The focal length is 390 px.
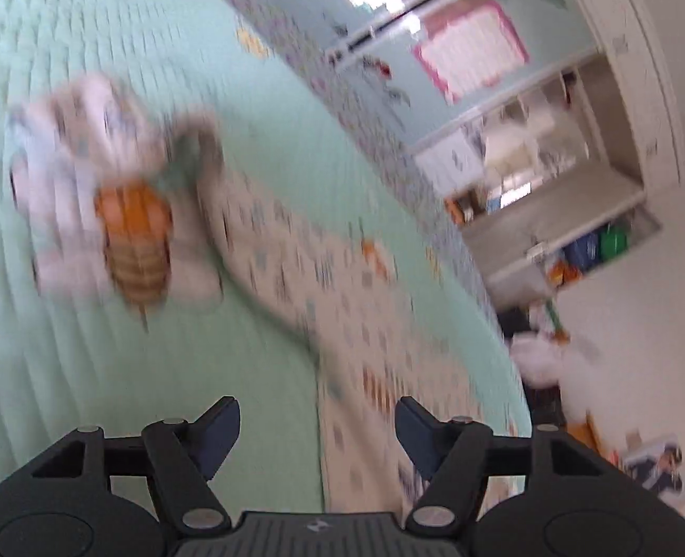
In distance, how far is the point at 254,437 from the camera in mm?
194

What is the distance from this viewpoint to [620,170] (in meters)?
2.552

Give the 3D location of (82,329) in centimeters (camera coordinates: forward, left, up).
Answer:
(13.9, 11.0, -2.0)

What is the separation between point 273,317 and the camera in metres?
0.263

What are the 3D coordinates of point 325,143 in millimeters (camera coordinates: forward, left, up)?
(612, 26, 219)

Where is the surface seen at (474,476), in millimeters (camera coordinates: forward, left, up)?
(71, -28, -40)

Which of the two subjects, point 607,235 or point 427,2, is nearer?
point 427,2

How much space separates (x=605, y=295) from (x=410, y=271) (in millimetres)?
2324

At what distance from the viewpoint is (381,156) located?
3.316 ft

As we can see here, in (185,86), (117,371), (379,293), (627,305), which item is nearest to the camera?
(117,371)

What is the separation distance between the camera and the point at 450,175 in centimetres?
242.6

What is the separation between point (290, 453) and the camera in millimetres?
210

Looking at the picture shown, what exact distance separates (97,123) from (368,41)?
214.7cm

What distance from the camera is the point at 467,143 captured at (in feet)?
7.460

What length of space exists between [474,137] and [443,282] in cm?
176.9

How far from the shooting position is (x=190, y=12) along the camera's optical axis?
0.420 m

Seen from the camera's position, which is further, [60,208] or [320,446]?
[320,446]

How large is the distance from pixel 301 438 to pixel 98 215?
17.5 cm

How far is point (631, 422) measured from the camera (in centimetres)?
161.2

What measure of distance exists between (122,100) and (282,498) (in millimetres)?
285

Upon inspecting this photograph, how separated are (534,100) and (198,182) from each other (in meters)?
2.923

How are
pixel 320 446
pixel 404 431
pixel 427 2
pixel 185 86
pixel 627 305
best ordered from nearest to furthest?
pixel 404 431 → pixel 320 446 → pixel 185 86 → pixel 427 2 → pixel 627 305

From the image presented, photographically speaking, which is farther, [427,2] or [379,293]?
[427,2]
